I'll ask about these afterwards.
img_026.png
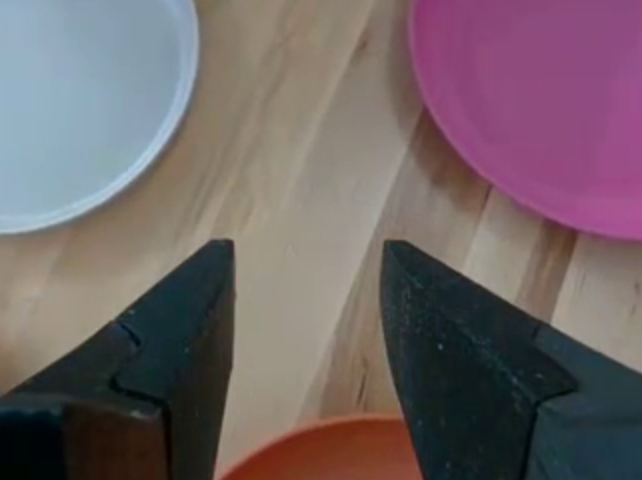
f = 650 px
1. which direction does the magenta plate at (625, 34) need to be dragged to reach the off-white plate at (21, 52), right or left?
Left.
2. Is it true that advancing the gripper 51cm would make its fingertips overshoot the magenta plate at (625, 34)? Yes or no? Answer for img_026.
Yes.
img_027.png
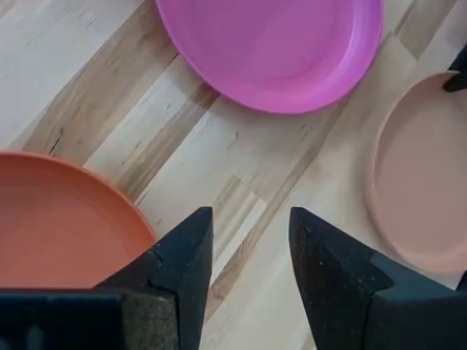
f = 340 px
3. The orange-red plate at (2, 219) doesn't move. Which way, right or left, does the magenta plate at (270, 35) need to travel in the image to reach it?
Left.
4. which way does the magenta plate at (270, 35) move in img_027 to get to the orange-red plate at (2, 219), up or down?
Down.
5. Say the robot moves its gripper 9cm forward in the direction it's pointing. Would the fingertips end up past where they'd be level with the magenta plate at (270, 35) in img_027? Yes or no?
No.
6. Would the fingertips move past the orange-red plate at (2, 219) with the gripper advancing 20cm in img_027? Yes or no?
Yes.
